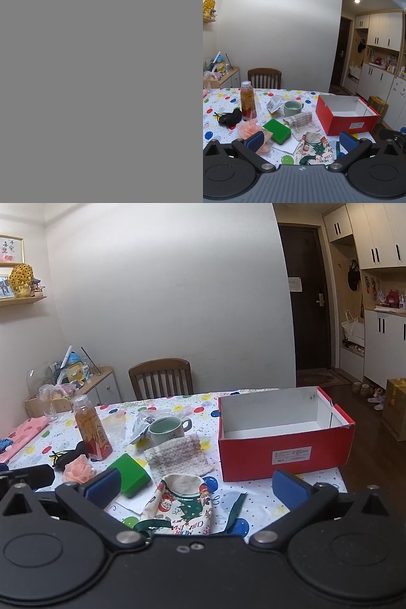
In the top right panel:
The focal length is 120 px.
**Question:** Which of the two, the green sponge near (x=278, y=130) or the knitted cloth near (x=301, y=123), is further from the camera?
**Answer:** knitted cloth

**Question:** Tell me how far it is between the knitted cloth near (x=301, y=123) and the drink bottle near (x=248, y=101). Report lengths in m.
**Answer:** 0.258

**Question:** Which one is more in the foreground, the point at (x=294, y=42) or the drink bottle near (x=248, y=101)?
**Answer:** drink bottle near (x=248, y=101)

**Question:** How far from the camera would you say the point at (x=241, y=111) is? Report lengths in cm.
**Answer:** 53.4

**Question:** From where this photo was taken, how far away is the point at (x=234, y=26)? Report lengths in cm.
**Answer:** 104.1

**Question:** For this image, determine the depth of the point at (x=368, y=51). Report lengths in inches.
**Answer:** 94.0

